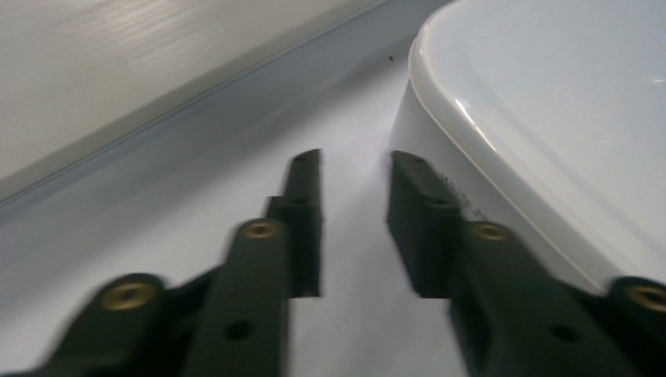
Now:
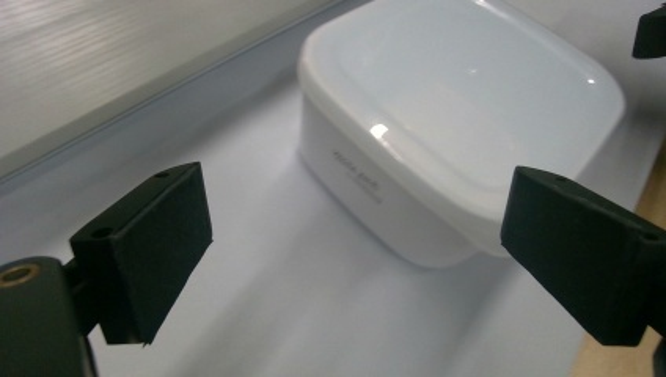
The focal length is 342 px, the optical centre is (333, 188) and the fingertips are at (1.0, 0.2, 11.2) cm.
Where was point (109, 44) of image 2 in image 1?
[179, 21]
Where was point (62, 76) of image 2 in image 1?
[127, 56]
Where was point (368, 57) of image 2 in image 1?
[501, 52]
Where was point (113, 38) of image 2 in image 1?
[184, 13]
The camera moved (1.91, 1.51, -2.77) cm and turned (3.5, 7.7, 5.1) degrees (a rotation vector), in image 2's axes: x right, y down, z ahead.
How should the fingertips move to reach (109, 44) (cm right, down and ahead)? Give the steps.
Same point in image 1: (179, 21)
Lens distortion: small
Without the rotation = (179, 21) rotated by (-3.5, -7.7, -5.1) degrees = (111, 52)
Disparity in y = 52 - 44 = 8 px, too small to triangulate
Estimated depth ≈ 18.3 cm
Right of the camera = (x - centre x) × depth / focal length = (109 - 333) × 18.3 / 342 = -12.0 cm
Down from the camera = (y - centre y) × depth / focal length = (44 - 188) × 18.3 / 342 = -7.7 cm
From the fingertips = (right, down, depth) - fingertips = (-12.0, -7.7, 18.3) - (1.0, 0.2, 11.2) = (-13.0, -7.9, 7.1) cm
Would closing now pinch that exact spot? no
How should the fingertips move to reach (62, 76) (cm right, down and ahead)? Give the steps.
Same point in image 1: (127, 56)
Lens distortion: small
Without the rotation = (127, 56) rotated by (-3.5, -7.7, -5.1) degrees = (52, 90)
Disparity in y = 90 - 76 = 14 px
Pixels from centre = 90 - 188 = -98 px
Depth = (focal length × move down - pixels from centre × move ahead) / disparity = (342 × 1.51 - (-98) × (-2.77)) / 14 = (516.42 - 271.46) / 14 = 244.96 / 14 = 17.5 cm
Right of the camera = (x - centre x) × depth / focal length = (62 - 333) × 17.5 / 342 = -13.9 cm
Down from the camera = (y - centre y) × depth / focal length = (76 - 188) × 17.5 / 342 = -5.7 cm
From the fingertips = (right, down, depth) - fingertips = (-13.9, -5.7, 17.5) - (1.0, 0.2, 11.2) = (-14.9, -5.9, 6.3) cm
Would closing now pinch that exact spot? no
